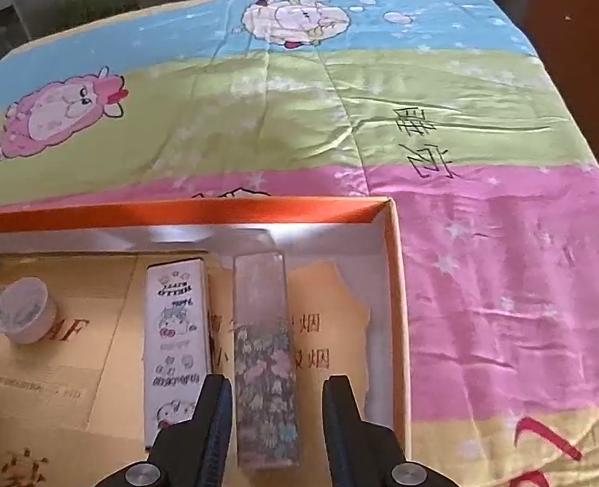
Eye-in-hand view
What is the depth value of the carton at 176,348?
A) 7.4 centimeters B) 15.3 centimeters
Answer: B)
What is the depth value of the spot at 404,209?
A) 35.3 centimeters B) 20.5 centimeters
Answer: B)
What is the depth value of the spot at 543,221?
A) 19.5 centimeters B) 39.6 centimeters
Answer: A)
What is the depth value of the floral bottle at 261,356?
A) 30.9 centimeters B) 6.5 centimeters C) 3.0 centimeters D) 14.2 centimeters
Answer: D)
What is the depth value of the spot at 151,240?
A) 19.0 centimeters B) 59.0 centimeters C) 103.9 centimeters D) 33.5 centimeters
Answer: A)
What is the depth value of the spot at 518,111?
A) 51.5 centimeters B) 24.8 centimeters
Answer: B)
